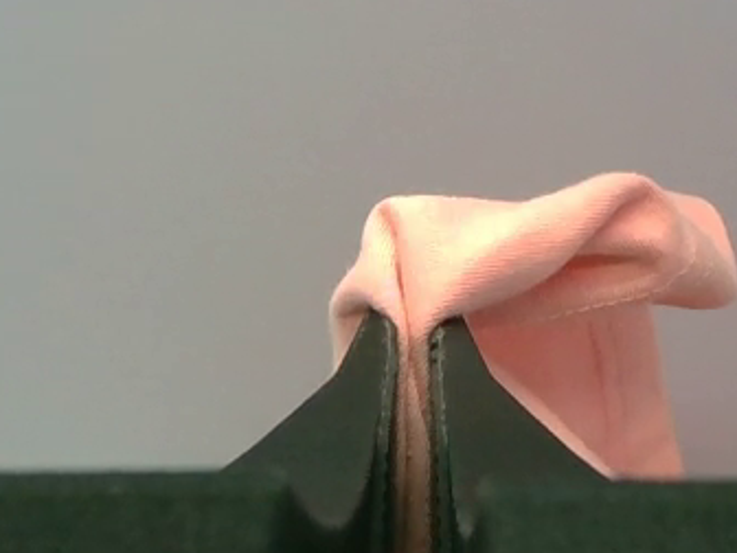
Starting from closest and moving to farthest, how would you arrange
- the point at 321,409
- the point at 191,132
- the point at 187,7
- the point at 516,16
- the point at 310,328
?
the point at 321,409, the point at 516,16, the point at 187,7, the point at 191,132, the point at 310,328

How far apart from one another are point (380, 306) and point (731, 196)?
0.285 meters

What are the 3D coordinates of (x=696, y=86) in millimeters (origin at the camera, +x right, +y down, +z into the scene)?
(134, -78, 340)

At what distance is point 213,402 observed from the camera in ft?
1.746

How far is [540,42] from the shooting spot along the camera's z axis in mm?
343

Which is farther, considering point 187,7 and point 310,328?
point 310,328

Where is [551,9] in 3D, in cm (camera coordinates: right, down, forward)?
(7.3, -10.6, 33.3)

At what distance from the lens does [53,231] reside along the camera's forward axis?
472 mm

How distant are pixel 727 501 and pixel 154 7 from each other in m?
0.377

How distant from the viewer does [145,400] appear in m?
0.544

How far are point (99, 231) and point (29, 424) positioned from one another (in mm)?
187

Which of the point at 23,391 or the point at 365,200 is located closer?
the point at 365,200

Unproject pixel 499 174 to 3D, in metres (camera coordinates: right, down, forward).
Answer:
(0.060, -0.046, 0.387)

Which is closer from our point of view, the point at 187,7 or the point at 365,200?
the point at 187,7

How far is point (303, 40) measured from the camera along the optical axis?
36.7 centimetres

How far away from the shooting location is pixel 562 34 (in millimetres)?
339

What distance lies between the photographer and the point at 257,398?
521 mm

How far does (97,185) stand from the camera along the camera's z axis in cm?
44.5

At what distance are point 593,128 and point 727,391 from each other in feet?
0.571

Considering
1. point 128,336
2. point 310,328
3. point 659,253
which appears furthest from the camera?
point 128,336

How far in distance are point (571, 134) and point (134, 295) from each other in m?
0.260

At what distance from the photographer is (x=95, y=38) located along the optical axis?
389mm
